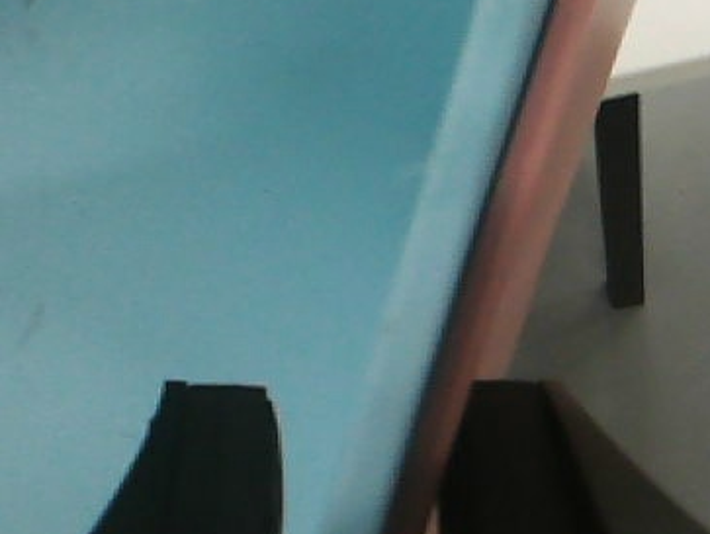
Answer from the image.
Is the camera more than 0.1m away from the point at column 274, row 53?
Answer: Yes
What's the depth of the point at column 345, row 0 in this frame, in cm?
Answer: 19.2cm
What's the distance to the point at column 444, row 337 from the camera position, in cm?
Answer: 11.6cm
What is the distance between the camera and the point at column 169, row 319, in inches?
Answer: 7.6in
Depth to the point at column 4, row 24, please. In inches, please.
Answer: 8.5in
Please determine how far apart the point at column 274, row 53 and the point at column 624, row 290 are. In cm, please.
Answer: 100.6cm
